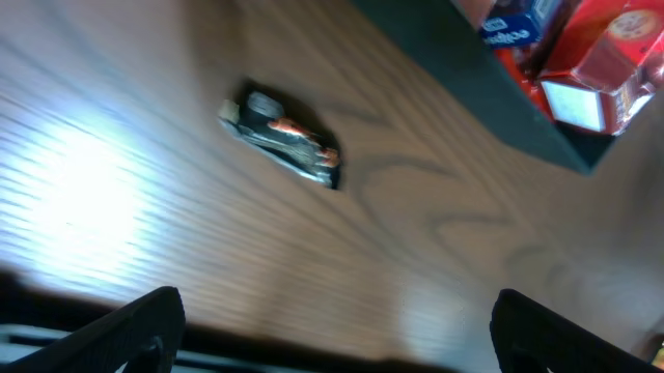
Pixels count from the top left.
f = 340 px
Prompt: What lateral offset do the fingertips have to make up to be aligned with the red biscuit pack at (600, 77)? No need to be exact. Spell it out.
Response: right: fifteen centimetres

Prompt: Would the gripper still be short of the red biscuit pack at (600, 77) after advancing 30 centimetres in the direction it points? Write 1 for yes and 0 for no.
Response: 0

